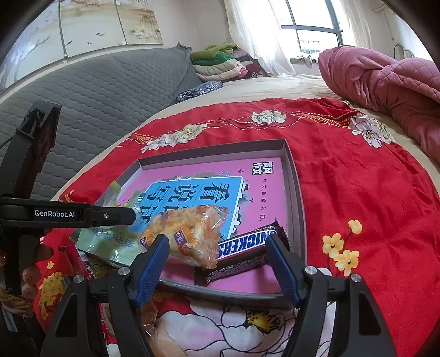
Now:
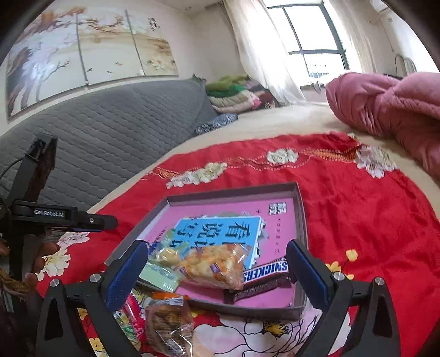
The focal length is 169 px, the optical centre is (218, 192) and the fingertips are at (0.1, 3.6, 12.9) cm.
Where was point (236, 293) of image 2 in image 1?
[209, 272]
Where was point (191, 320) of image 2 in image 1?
[154, 306]
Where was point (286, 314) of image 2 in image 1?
[277, 301]
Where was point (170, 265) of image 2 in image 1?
[134, 235]
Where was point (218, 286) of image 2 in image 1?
[185, 262]
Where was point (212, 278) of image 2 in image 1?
[176, 251]
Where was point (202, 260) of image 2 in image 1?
[166, 227]
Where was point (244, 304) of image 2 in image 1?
[220, 286]
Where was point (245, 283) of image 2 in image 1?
[220, 258]
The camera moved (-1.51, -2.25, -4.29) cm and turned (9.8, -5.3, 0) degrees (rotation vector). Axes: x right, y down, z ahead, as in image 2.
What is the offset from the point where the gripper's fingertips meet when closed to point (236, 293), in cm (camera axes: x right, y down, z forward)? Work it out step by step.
Match in image 1: (209, 272)
Lens distortion: too large to triangulate
Depth by eye ≈ 15.8 cm
Right of the camera ≈ 1.9 cm
Down from the camera ≈ 10.9 cm
Offset = (right, down, depth) - fingertips = (1.9, 10.9, 15.8) - (0.1, 3.6, 12.9) = (1.8, 7.3, 2.9) cm
Is that point where the fingertips would close? no
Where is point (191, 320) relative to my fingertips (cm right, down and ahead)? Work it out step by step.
Match in image 1: (154, 306)
Lens distortion: too large to triangulate
Depth by eye ≈ 13.1 cm
Right of the camera ≈ -2.7 cm
Down from the camera ≈ 12.7 cm
Offset = (right, down, depth) - fingertips = (-2.7, 12.7, 13.1) - (0.1, 3.6, 12.9) = (-2.8, 9.1, 0.2) cm
Is that point where the fingertips would close? no
